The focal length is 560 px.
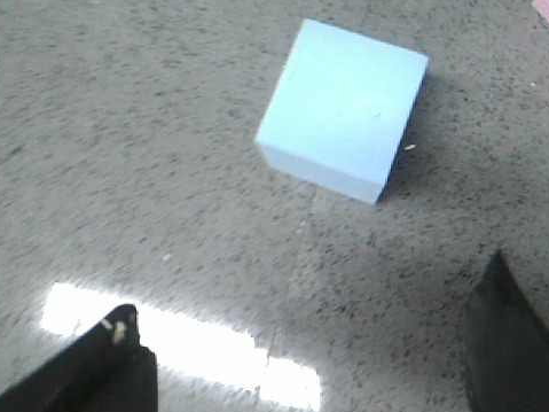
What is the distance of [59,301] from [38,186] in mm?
63

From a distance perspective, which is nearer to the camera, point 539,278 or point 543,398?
point 543,398

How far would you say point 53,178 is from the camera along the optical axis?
31.2 cm

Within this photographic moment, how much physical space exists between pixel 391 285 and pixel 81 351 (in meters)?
0.212

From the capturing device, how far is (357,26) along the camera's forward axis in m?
0.308

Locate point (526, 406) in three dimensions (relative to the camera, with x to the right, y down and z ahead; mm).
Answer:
(39, 31, 88)

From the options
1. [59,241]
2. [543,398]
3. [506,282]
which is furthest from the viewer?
[59,241]

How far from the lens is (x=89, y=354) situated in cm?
9.3

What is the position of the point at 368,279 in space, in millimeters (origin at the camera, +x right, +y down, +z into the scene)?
(48, 37, 287)

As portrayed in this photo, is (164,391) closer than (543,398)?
No

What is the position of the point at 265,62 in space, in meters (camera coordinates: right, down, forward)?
(-0.005, -0.079, 0.310)

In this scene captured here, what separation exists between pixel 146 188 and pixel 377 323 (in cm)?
14.0

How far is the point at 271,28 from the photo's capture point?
31.2 cm

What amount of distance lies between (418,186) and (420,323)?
69 millimetres

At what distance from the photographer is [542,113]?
289 millimetres

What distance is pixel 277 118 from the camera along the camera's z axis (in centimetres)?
24.5

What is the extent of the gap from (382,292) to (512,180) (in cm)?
8.8

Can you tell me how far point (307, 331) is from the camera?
0.939 feet

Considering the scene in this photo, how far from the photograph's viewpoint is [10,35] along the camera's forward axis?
32.9 cm

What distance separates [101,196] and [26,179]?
0.142 feet

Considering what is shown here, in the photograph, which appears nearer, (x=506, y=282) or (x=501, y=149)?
(x=506, y=282)

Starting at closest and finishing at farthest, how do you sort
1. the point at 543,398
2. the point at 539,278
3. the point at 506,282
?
the point at 543,398, the point at 506,282, the point at 539,278

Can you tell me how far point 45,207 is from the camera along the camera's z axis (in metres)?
0.310
